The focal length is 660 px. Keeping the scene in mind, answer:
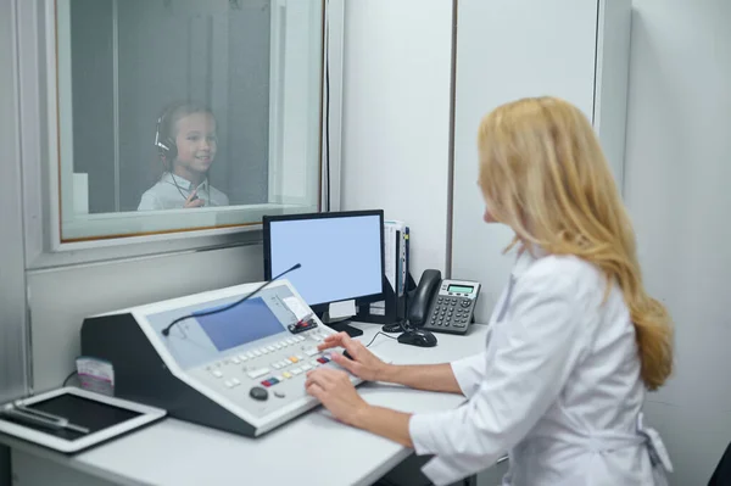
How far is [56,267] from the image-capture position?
4.55ft

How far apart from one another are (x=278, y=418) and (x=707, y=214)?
1.54 meters

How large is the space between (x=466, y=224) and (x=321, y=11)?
2.85 feet

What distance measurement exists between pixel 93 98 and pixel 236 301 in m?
0.59

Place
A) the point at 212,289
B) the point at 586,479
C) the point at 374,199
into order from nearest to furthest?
the point at 586,479 < the point at 212,289 < the point at 374,199

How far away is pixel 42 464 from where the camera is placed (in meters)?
1.24

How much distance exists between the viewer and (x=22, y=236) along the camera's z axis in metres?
1.30

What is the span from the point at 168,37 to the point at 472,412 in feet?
4.56

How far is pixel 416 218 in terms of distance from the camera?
7.33ft

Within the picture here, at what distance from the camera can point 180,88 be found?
6.08 feet

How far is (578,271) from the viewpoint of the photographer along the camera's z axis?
111cm

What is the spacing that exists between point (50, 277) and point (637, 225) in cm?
174

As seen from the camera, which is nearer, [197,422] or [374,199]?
[197,422]

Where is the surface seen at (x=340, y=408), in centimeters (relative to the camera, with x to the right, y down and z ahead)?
(-5, 32, 128)

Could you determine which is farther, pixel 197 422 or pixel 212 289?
pixel 212 289

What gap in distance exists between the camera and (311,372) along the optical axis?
137cm

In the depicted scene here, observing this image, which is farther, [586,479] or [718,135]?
[718,135]

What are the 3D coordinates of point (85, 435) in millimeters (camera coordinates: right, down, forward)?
(-503, 346, 1178)

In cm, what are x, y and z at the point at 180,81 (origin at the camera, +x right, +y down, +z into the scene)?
(-52, -46, 186)

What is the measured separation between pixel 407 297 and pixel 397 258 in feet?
0.44

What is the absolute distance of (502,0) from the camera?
2016 mm

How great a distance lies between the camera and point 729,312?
2.04 m

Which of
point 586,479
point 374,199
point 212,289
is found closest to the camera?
point 586,479
